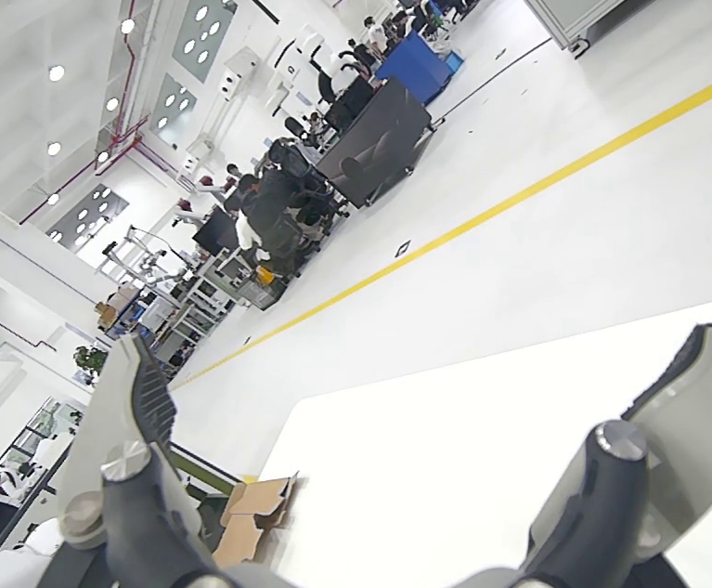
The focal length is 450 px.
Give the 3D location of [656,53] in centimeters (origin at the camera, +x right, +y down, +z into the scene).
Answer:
(130.9, -106.2, 182.4)

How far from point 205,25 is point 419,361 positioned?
755.7cm

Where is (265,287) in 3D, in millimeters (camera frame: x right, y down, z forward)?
(-935, -49, 4449)

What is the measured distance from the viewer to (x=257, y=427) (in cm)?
287.9

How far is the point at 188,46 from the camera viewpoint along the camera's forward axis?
7.36 metres

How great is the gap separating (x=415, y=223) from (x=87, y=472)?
115.84 inches

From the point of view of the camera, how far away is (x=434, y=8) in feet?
14.97

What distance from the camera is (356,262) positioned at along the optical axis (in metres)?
3.43

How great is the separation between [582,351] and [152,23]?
28.426 feet

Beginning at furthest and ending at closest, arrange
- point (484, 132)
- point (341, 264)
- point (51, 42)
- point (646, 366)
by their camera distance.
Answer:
point (51, 42)
point (341, 264)
point (484, 132)
point (646, 366)

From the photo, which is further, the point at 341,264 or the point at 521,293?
the point at 341,264

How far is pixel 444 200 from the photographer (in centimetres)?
279.1

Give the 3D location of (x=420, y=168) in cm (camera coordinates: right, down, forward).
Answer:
(47.4, -100.1, 358.5)

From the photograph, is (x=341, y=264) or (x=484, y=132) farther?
(x=341, y=264)

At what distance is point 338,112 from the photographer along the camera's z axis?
339.7 centimetres

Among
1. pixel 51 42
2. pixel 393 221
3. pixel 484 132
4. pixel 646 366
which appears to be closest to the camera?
pixel 646 366

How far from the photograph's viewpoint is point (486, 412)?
0.45 m

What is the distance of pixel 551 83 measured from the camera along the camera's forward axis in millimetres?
2564

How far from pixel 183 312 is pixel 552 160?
4.79 m

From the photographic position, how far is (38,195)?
685.4cm

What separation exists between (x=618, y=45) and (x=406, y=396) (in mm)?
2477

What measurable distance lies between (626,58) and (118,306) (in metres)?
5.58

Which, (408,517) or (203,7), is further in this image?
(203,7)
